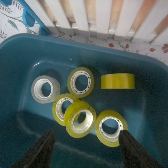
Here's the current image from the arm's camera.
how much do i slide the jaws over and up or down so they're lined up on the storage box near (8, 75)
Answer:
left: 12.8 centimeters / up: 2.8 centimeters
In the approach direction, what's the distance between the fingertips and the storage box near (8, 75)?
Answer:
7.9 centimeters
